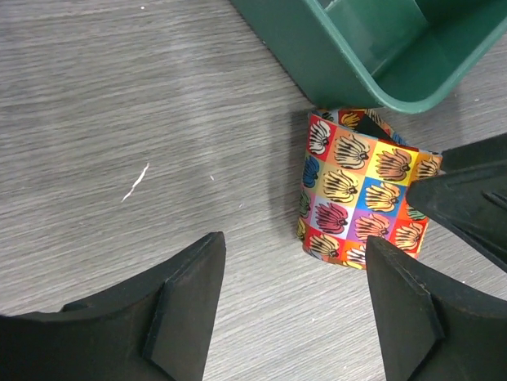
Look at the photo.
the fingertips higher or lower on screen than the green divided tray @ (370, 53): Lower.
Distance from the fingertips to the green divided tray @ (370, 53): 15.7 cm.
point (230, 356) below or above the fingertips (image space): Below.
